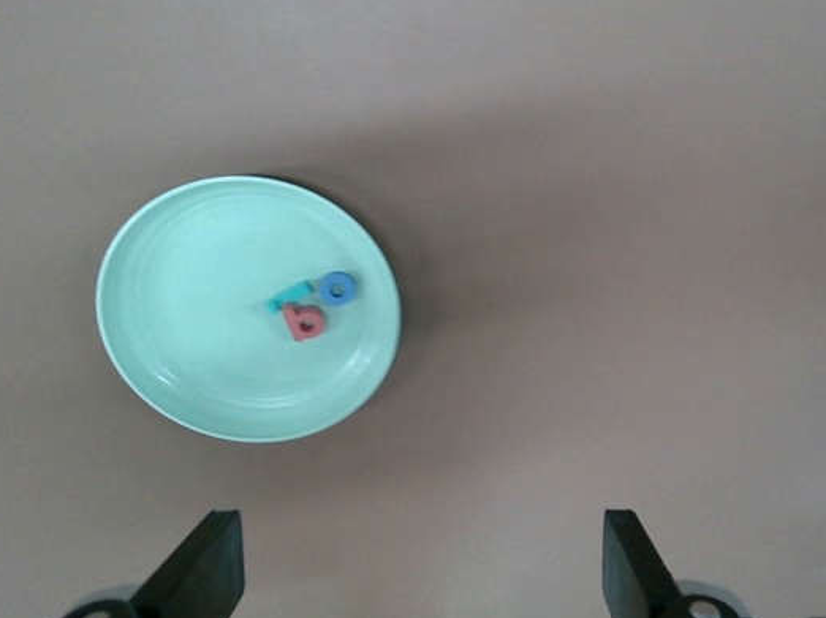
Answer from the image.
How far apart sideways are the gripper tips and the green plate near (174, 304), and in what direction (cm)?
19.0 centimeters left
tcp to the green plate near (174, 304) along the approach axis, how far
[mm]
262 millimeters
